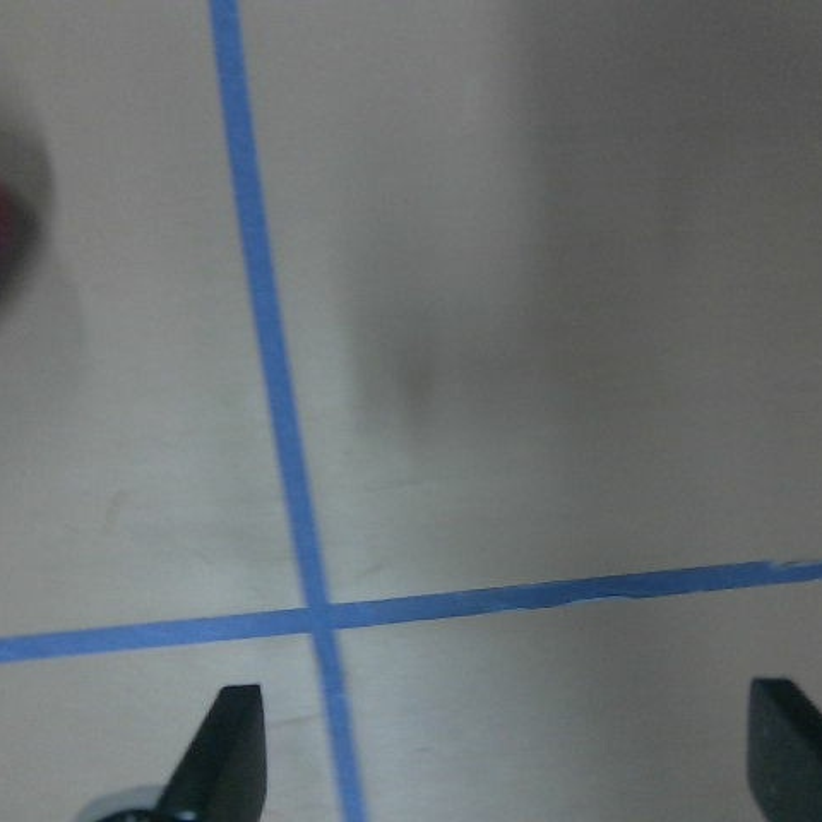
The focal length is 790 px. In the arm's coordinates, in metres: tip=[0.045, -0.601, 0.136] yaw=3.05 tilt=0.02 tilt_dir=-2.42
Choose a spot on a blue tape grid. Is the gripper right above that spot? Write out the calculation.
Blue tape grid: pixel (322, 617)
Spot straight below the gripper: (470, 529)
Error right in the image ≈ -0.057 m
Error up in the image ≈ -0.033 m
Image right, in the arm's axes = (cos(yaw), sin(yaw)) = (cos(3.05), sin(3.05)) = (-0.996, 0.091)
Image up, in the arm's axes = (-sin(yaw), cos(yaw)) = (-0.091, -0.996)
Move = error right × image right + error up × image up = -0.057 × (-0.996, 0.091) + (-0.033) × (-0.091, -0.996) = (0.060, 0.028) m
Goal = tip + move = (0.045, -0.601) + (0.060, 0.028) = (0.105, -0.573) m
Length of the move = √(0.060² + 0.028²) = 0.066 m
Lined up (within 0.02 m)? 0.066 ≥ 0.02, so no
